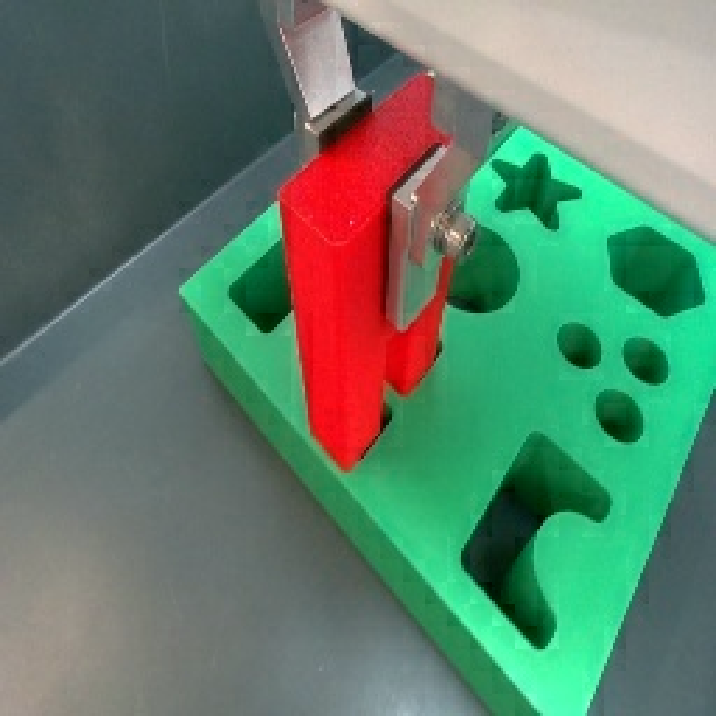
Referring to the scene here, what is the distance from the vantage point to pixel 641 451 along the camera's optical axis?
193 mm

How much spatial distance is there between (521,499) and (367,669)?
0.337 feet

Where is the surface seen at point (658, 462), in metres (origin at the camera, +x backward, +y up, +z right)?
(-0.190, -0.035, 0.136)

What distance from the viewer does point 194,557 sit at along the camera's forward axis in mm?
222

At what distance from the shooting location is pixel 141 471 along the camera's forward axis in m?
0.243

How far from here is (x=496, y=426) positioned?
19.9 centimetres

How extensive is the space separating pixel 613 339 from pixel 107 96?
308mm

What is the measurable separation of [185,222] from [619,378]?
0.297 metres

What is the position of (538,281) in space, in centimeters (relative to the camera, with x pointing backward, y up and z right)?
(-23.7, 3.1, 10.3)

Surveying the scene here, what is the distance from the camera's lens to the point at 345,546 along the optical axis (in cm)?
22.4

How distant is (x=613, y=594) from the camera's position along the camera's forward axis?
0.547ft

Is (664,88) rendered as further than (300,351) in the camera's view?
No

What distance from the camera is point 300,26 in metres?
0.115

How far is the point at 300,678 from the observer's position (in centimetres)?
19.8

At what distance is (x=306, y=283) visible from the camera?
0.132 meters

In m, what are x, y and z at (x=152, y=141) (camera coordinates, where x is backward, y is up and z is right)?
(-0.296, 0.111, -0.135)

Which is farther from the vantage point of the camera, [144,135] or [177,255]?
[177,255]

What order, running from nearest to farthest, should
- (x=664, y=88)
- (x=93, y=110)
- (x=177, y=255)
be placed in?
(x=664, y=88)
(x=93, y=110)
(x=177, y=255)

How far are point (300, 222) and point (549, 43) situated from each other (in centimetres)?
7.0

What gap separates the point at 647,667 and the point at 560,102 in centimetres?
21.7

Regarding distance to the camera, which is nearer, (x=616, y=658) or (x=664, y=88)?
(x=664, y=88)

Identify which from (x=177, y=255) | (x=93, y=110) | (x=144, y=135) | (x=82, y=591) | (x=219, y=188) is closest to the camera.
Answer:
(x=82, y=591)

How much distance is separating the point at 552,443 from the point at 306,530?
125 millimetres
